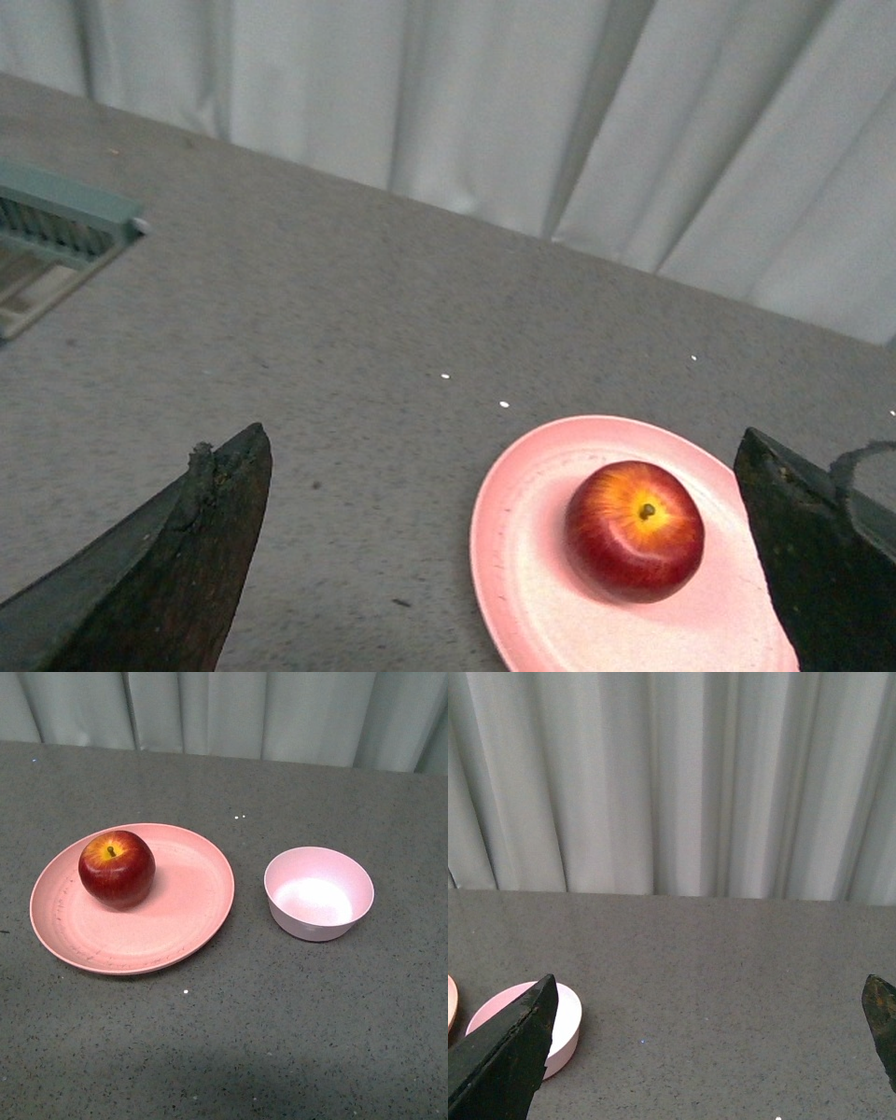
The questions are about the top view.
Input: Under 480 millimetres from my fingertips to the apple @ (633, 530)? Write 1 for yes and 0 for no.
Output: 1
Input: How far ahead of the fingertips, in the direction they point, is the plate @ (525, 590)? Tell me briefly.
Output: The plate @ (525, 590): 143 millimetres.
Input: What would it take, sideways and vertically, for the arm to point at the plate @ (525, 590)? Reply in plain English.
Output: 38 millimetres to the right and 236 millimetres down, then it's aligned.
